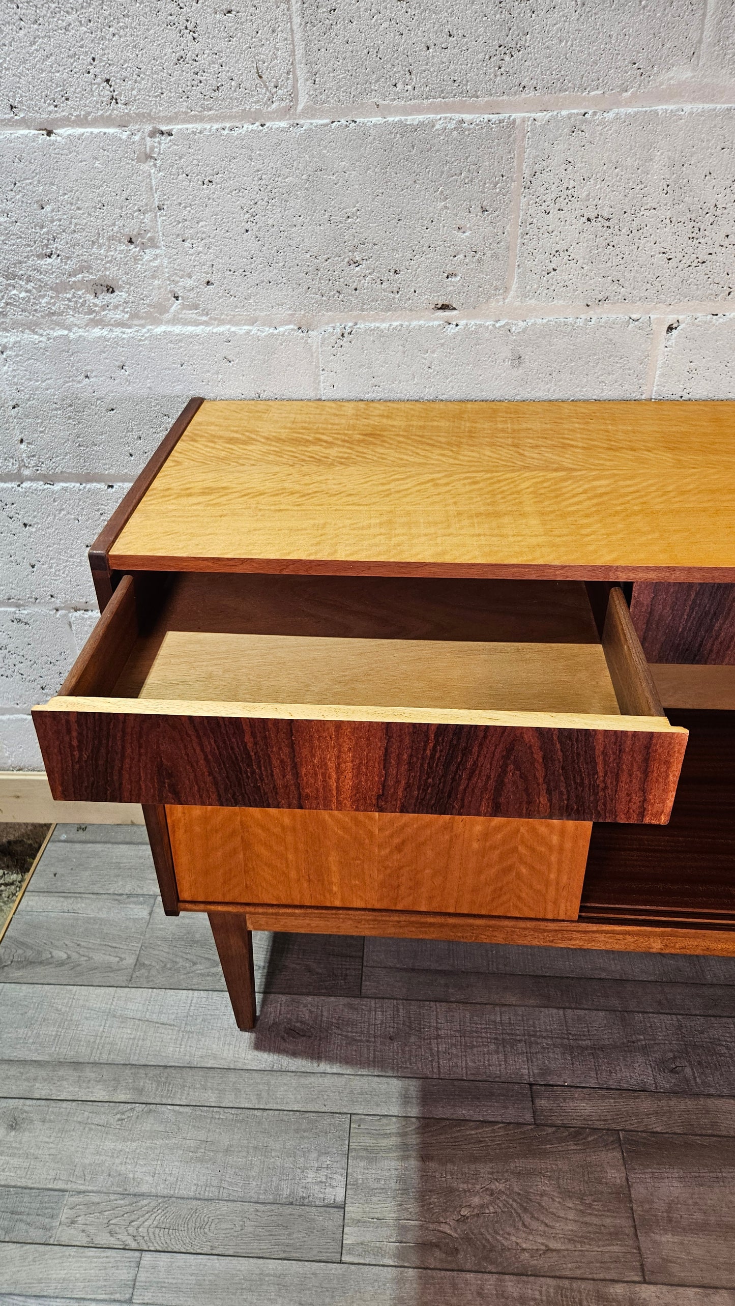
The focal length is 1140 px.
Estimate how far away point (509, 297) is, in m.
1.34
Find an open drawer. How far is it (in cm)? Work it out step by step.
Pixel: (363, 699)
Edge pixels: (34, 709), (682, 730)
Apparent size = √((682 − 34)² + (730 − 709)²) = 648 px
Real size ≈ 58.1 cm
Depth = focal length × real size / apparent size = 1140 × 58.1 / 648 = 102.2 cm
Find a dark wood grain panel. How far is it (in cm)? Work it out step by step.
Pixel: (363, 767)
Edge pixels: (45, 751), (676, 777)
Apparent size = √((676 − 45)² + (777 − 751)²) = 632 px
Real size ≈ 52.8 cm
Depth = focal length × real size / apparent size = 1140 × 52.8 / 632 = 95.2 cm
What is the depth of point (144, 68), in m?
1.26
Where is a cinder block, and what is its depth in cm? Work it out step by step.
Pixel: (337, 214)
Edge pixels: (162, 222), (509, 206)
Apparent size = √((509 − 162)² + (222 − 206)²) = 347 px
Real size ≈ 40.1 cm
Depth = focal length × real size / apparent size = 1140 × 40.1 / 347 = 131.7 cm
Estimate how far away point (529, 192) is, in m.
1.28
